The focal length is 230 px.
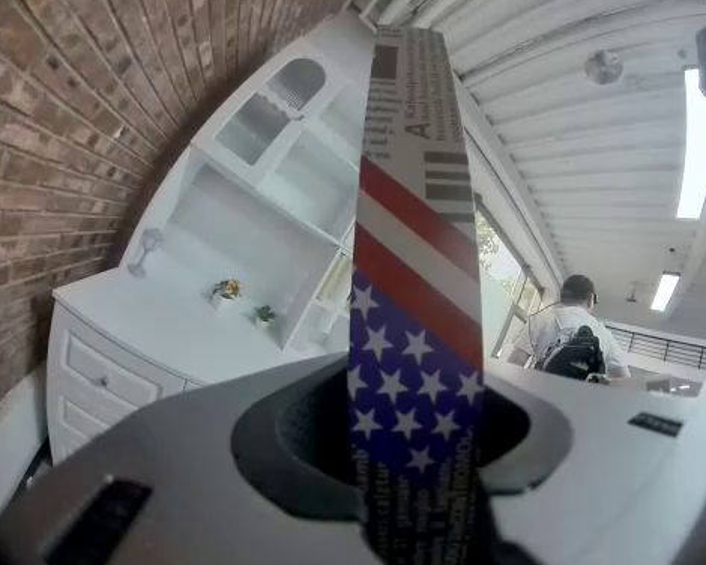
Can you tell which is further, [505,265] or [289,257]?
[505,265]

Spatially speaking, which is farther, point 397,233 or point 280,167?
point 280,167

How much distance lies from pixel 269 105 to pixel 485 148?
1789 mm

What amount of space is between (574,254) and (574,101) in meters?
2.56

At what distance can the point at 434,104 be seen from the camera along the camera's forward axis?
3.17 inches

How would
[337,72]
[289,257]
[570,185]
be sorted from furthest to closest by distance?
[570,185]
[289,257]
[337,72]

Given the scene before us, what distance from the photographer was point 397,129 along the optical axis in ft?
0.27

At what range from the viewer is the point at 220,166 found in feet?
2.46

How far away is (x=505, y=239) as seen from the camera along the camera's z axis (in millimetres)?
2598

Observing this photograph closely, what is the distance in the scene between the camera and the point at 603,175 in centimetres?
112.5

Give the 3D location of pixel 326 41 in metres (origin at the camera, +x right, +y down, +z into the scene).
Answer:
(-0.241, -1.437, 0.936)

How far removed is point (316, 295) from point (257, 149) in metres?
0.62

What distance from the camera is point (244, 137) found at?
730 millimetres

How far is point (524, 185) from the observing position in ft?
6.08

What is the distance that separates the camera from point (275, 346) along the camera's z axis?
1041mm

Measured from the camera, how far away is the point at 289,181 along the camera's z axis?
103.6 cm

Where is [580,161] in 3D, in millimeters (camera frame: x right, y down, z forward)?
(1981, -1013, 1190)

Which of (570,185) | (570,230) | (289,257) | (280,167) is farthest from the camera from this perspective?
(570,230)

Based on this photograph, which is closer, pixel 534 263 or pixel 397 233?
pixel 397 233

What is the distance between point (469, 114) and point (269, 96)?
5.079ft

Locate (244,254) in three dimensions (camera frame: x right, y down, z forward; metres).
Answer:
(-0.528, -0.122, 1.072)

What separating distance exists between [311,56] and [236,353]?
1.36 meters

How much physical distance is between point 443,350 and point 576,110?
2153 millimetres
